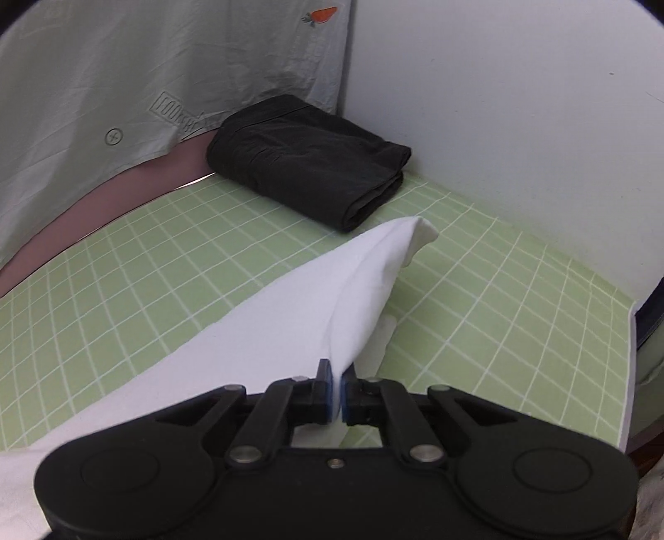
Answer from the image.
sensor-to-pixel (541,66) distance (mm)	257
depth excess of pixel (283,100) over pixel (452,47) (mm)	148
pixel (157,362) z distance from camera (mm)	231
